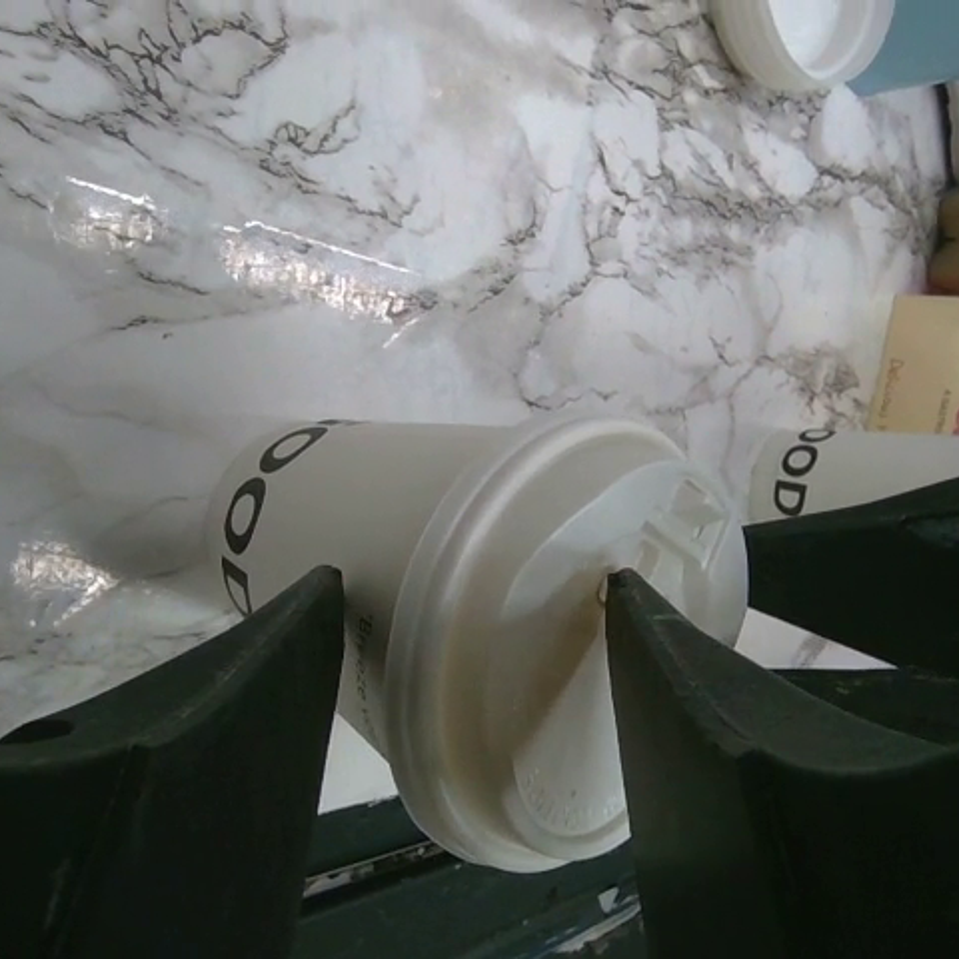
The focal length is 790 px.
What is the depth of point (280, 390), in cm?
22.0
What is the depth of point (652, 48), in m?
0.303
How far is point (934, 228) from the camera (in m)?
0.542
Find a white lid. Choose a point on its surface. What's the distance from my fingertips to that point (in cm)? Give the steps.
Where the fingertips would meet: at (473, 587), depth ~ 14.9 cm
White lid: at (498, 698), depth ~ 12.9 cm
Ahead = object depth - fingertip depth = 12.9 - 14.9 = -2.0 cm
Right of the fingertips ~ 0.5 cm
Down from the fingertips ~ 1.6 cm
Distance = sqrt(ahead**2 + right**2 + down**2) = sqrt((-2.0)**2 + 0.5**2 + 1.6**2) = 2.6 cm
